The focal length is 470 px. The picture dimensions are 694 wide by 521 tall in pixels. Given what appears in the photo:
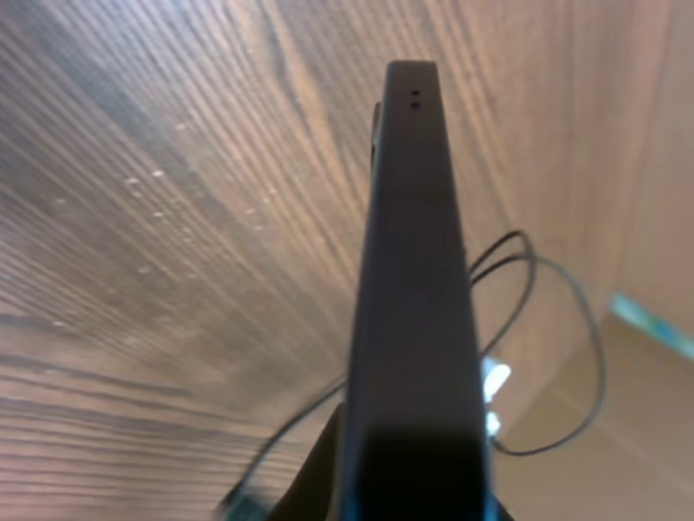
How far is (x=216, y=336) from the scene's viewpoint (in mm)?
279

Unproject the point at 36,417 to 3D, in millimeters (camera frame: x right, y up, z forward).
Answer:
(-149, -76, 232)

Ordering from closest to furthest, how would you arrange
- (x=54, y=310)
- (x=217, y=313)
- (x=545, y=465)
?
1. (x=54, y=310)
2. (x=217, y=313)
3. (x=545, y=465)

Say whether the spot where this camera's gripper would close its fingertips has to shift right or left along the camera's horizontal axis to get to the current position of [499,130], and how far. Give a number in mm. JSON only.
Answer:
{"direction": "right", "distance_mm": 114}

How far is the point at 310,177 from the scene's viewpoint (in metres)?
0.26

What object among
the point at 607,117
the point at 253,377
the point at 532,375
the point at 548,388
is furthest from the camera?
the point at 548,388

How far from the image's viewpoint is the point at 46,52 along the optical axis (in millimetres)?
163

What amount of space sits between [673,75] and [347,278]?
444 millimetres

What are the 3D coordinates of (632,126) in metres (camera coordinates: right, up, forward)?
(0.332, 0.156, 0.526)

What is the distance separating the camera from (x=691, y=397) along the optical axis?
845 mm

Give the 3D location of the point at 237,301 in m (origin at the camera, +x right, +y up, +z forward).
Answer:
(-0.063, -0.024, 0.277)

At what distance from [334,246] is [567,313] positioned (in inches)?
23.17

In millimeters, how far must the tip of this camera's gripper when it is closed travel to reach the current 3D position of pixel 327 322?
247

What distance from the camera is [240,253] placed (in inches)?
10.19

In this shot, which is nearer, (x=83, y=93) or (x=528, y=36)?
(x=83, y=93)

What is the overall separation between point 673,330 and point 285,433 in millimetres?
822

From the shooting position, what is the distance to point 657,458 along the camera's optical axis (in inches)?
32.09

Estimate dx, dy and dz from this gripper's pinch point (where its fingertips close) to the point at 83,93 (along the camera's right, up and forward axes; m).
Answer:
(-0.100, 0.095, 0.080)

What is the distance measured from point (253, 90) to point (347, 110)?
0.192 ft

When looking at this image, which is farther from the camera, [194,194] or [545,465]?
[545,465]

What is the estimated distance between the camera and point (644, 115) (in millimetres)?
532

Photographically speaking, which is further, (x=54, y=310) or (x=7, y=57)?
(x=54, y=310)

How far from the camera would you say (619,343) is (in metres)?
0.94

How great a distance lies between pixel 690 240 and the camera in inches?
25.63

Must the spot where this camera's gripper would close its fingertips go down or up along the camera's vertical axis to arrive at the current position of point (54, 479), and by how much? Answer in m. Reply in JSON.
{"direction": "down", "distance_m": 0.084}

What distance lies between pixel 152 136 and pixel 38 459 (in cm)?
17.7

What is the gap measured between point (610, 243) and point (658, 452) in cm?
42.1
